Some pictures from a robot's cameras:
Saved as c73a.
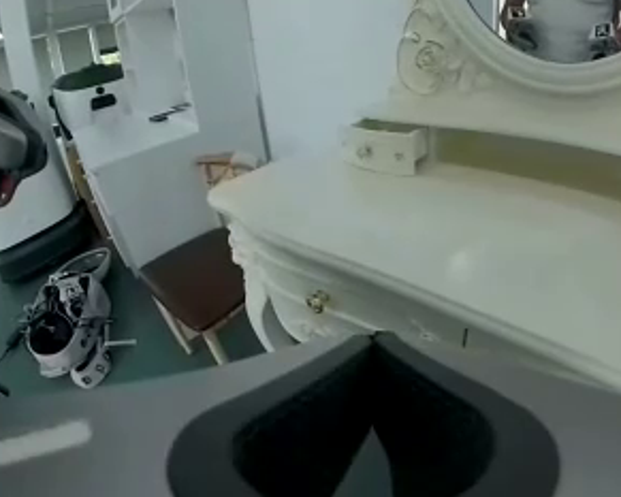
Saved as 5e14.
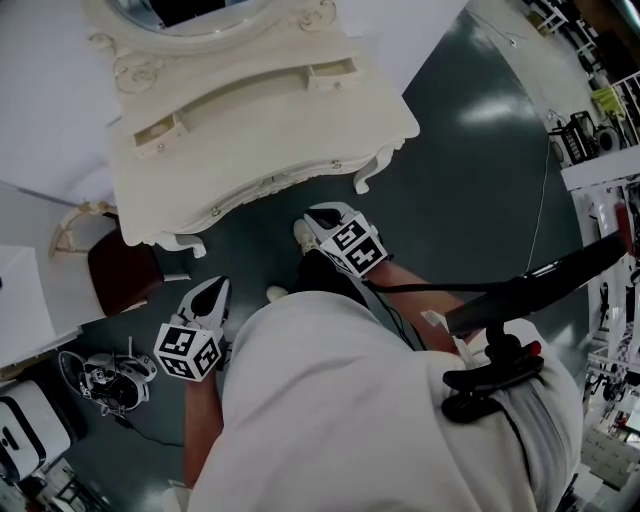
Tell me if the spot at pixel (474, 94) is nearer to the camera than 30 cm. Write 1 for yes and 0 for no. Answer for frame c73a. 0
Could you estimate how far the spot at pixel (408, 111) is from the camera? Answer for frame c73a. 55.7 cm.
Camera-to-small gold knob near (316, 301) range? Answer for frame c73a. 46.5 cm.
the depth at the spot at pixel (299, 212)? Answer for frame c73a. 48.5 cm.
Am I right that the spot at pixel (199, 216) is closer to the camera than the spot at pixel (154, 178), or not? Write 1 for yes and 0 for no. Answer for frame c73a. 0
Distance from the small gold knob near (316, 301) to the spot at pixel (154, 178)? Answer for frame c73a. 85.1 cm.
